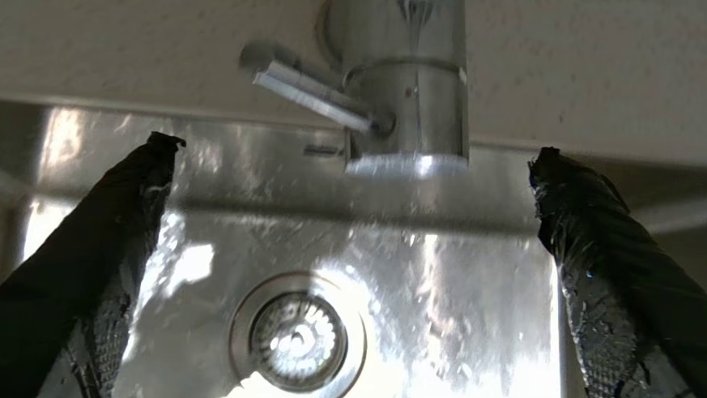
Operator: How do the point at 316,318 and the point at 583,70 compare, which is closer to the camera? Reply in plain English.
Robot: Depth-wise, of the point at 316,318 and the point at 583,70, the nearer is the point at 583,70.
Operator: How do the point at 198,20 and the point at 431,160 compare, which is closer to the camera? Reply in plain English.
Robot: Depth-wise, of the point at 198,20 and the point at 431,160, the nearer is the point at 431,160.
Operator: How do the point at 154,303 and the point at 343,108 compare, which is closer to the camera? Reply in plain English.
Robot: Depth-wise, of the point at 154,303 and the point at 343,108, the nearer is the point at 343,108.
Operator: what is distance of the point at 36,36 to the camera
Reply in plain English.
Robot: The depth of the point at 36,36 is 235 mm.
